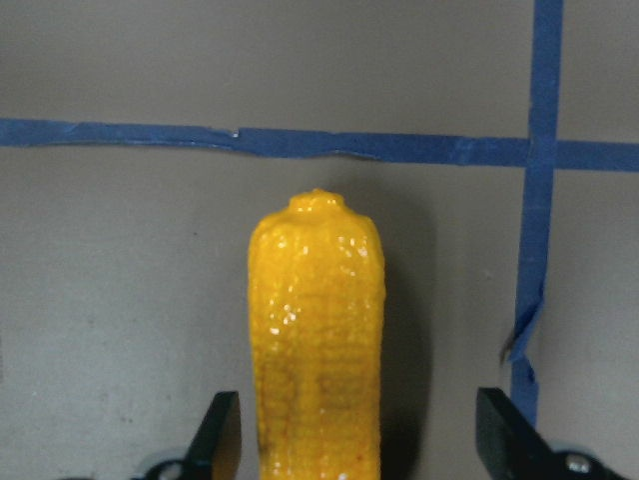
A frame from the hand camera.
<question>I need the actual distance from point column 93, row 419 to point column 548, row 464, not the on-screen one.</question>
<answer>Roughly 153 millimetres in a straight line.</answer>
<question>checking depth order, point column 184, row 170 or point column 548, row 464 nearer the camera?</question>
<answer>That would be point column 548, row 464.</answer>
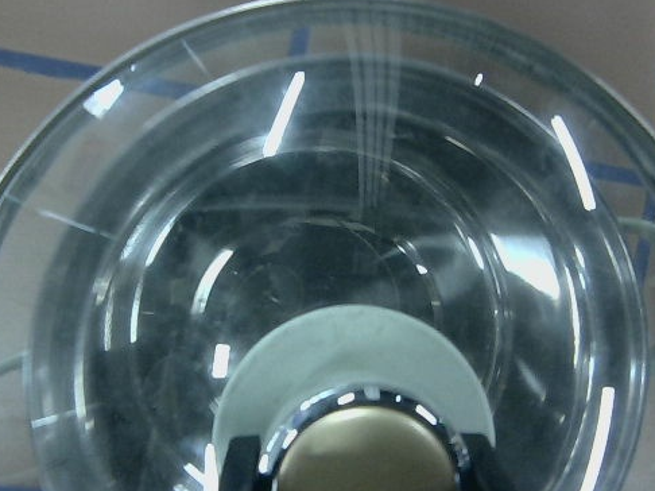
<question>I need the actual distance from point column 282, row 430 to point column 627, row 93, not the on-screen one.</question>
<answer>Roughly 347 millimetres in a straight line.</answer>
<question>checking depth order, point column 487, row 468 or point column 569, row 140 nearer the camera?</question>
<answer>That would be point column 487, row 468.</answer>
